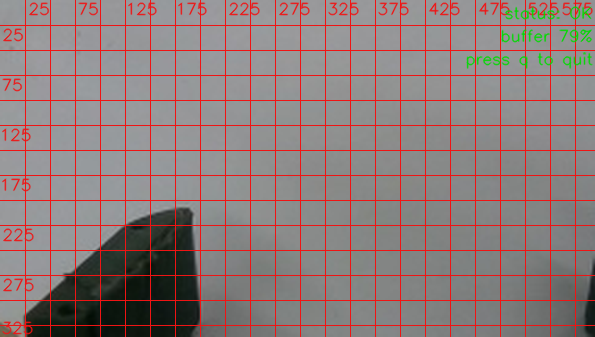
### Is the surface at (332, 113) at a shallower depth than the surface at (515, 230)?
no

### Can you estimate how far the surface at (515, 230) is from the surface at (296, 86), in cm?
6.5 cm

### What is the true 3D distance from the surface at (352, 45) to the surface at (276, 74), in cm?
2.2 cm

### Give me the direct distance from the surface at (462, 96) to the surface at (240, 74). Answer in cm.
5.8 cm

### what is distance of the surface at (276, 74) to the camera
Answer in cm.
14.2 cm

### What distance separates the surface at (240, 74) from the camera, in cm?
14.3 cm

